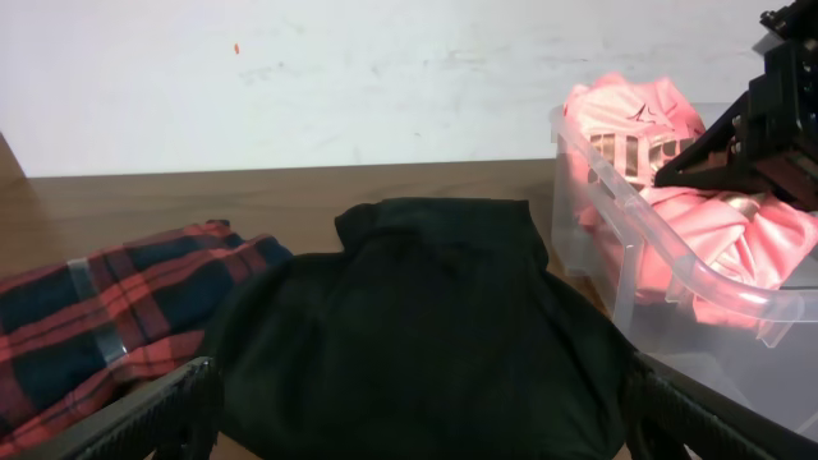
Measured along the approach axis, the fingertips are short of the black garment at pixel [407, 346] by 14 cm.
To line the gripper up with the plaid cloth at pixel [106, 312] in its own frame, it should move 20 cm left and 10 cm down.
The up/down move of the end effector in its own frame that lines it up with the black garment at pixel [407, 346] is 11 cm down.
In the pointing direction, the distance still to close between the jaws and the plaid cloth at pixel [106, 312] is 15 cm.
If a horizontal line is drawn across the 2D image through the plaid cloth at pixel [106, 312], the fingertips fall below it.
